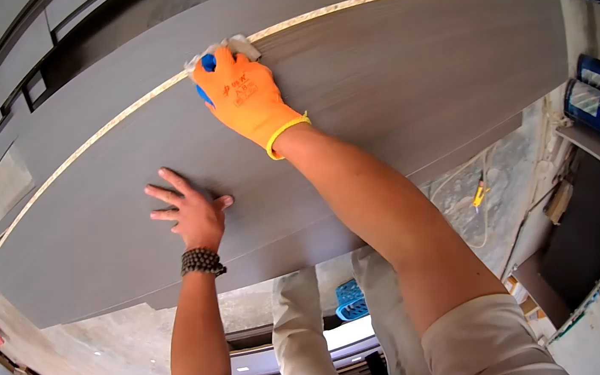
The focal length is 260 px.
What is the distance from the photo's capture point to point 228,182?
0.502m

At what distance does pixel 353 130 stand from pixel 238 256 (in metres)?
0.379

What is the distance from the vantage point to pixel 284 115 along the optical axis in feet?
1.149

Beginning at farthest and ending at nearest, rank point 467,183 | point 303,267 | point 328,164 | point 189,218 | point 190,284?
1. point 467,183
2. point 303,267
3. point 189,218
4. point 190,284
5. point 328,164

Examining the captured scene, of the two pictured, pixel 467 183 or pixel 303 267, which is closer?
pixel 303 267

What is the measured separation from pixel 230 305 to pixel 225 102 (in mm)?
988

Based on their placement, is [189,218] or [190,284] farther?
[189,218]

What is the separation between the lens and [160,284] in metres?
0.572

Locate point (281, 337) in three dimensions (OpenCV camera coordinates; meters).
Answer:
(-0.042, 0.340, 0.524)

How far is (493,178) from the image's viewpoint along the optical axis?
3.497 ft

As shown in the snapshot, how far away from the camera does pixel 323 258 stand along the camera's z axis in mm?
735

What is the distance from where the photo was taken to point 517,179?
113.6cm

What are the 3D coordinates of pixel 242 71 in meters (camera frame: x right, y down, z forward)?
(-0.080, -0.163, 0.338)

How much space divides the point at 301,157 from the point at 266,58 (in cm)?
19.7

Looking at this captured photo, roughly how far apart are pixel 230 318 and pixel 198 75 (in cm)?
112.8

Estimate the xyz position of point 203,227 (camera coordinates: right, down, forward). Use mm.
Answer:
(-162, 67, 416)

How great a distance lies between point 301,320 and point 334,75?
508mm

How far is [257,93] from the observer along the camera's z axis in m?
0.346

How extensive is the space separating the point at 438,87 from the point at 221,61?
17.06 inches

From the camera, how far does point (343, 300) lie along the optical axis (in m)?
1.090

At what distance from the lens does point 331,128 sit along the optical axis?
48.0cm

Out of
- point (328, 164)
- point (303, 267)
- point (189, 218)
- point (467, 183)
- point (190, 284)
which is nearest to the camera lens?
point (328, 164)
